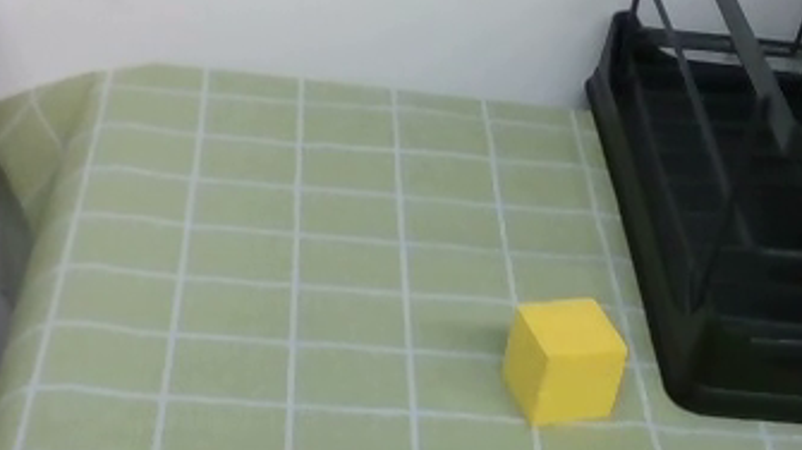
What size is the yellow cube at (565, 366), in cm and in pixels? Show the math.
Physical size: about 4.9 cm
Edge pixels: (558, 303), (571, 419)
Apparent size = sqrt((571 - 558)^2 + (419 - 303)^2) = 117 px
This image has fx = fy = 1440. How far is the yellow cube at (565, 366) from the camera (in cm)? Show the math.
Distance from the camera = focal length * physical size / apparent size = 1440 * 4.9 / 117 = 60.3 cm
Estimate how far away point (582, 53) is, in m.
0.827
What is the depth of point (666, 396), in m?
0.623
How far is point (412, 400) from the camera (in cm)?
60.1
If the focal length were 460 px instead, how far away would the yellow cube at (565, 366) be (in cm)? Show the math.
Distance from the camera = focal length * physical size / apparent size = 460 * 4.9 / 117 = 19.3 cm
